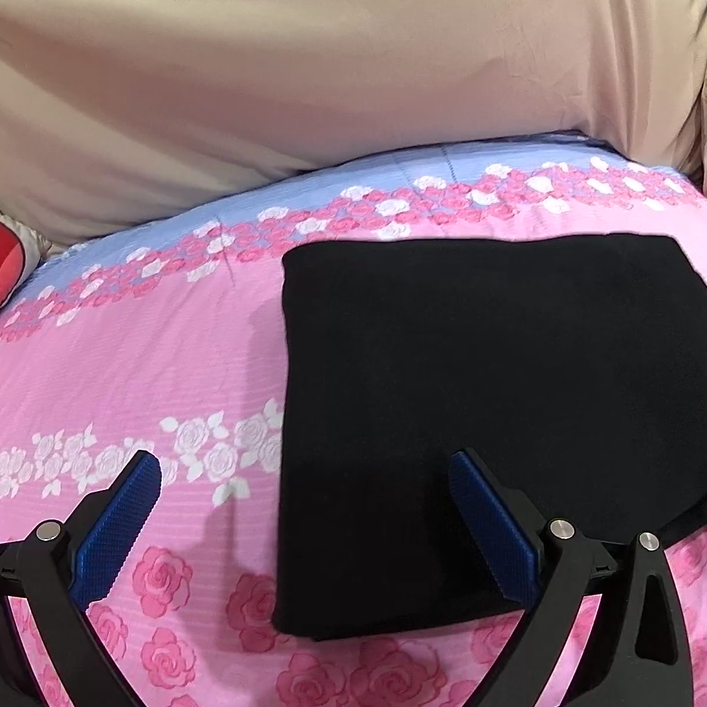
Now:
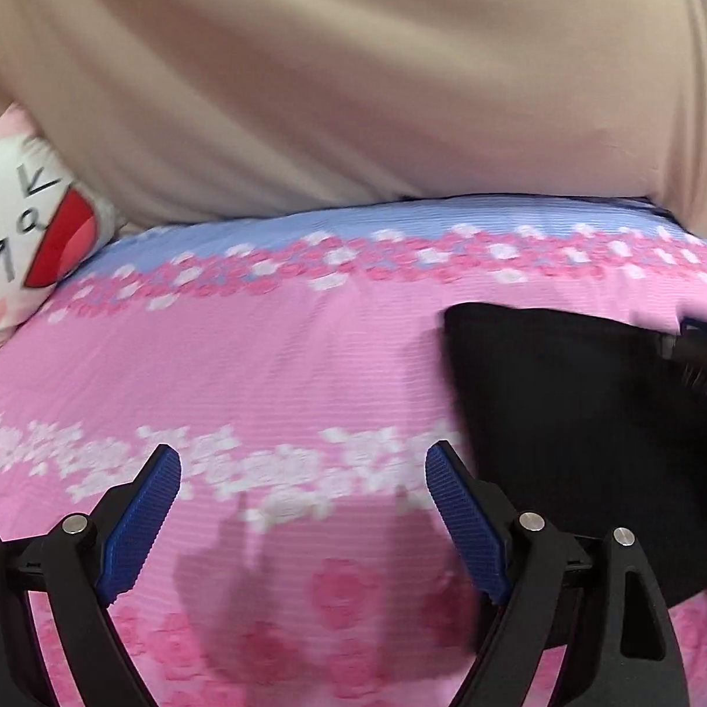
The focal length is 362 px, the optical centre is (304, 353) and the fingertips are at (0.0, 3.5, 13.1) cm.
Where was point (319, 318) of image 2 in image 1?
[183, 309]
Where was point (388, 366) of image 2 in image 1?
[230, 349]
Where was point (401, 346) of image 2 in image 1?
[249, 325]
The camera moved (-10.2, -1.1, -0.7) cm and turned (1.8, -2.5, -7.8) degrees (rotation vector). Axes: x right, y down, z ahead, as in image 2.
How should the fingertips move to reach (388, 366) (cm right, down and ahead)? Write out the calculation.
Same point in image 1: (230, 349)
Lens distortion: small
Without the rotation = (230, 349) rotated by (-1.8, 2.5, 7.8) degrees = (247, 351)
Parallax in x = 247 - 388 = -141 px
Pixels from centre = 247 - 304 = -57 px
Depth = (focal length · move right - pixels from centre · move ahead) / parallax = (362 · (-10.2) - (-57) · (-0.7)) / (-141) = (-3692.4 - 39.9) / (-141) = -3732.3 / (-141) = 26.5 cm
Right of the camera = (x - centre x) · depth / focal length = (388 - 304) · 26.5 / 362 = 6.1 cm
Down from the camera = (y - centre y) · depth / focal length = (366 - 353) · 26.5 / 362 = 1.0 cm
From the fingertips = (right, down, depth) - fingertips = (6.1, 1.0, 26.5) - (0.0, 3.5, 13.1) = (6.1, -2.5, 13.4) cm
Would the fingertips close on that exact spot? no
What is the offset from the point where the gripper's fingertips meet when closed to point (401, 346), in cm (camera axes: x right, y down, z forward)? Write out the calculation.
Same point in image 1: (249, 325)
Lens distortion: small
Without the rotation = (249, 325) rotated by (-1.8, 2.5, 7.8) degrees = (269, 330)
Parallax in x = 269 - 401 = -132 px
Pixels from centre = 269 - 304 = -35 px
Depth = (focal length · move right - pixels from centre · move ahead) / parallax = (362 · (-10.2) - (-35) · (-0.7)) / (-132) = (-3692.4 - 24.5) / (-132) = -3716.9 / (-132) = 28.2 cm
Right of the camera ≈ 7.7 cm
Down from the camera ≈ -0.6 cm
From the fingertips = (right, down, depth) - fingertips = (7.7, -0.6, 28.2) - (0.0, 3.5, 13.1) = (7.7, -4.1, 15.1) cm
Would the fingertips close on that exact spot? no
